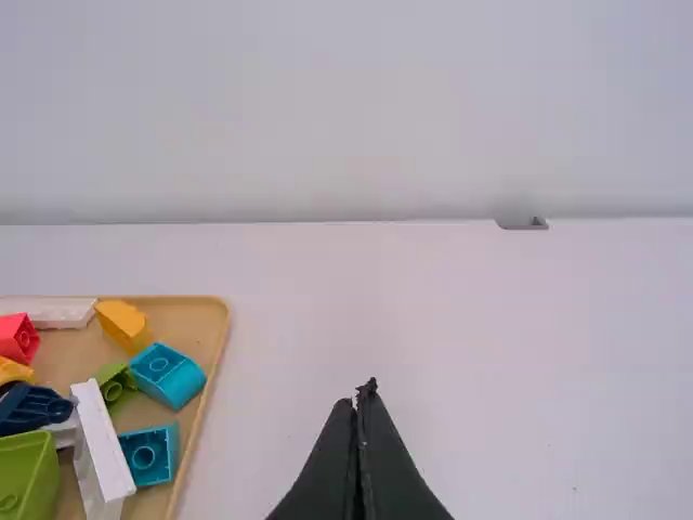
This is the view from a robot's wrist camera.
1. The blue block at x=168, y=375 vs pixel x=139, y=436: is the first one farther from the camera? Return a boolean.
True
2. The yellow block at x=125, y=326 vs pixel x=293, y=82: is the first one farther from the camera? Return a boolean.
False
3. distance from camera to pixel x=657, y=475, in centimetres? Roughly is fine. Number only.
28
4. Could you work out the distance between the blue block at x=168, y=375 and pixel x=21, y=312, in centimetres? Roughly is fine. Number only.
15
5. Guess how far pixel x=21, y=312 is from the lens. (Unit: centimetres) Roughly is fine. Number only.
35
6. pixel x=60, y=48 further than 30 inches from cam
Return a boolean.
False
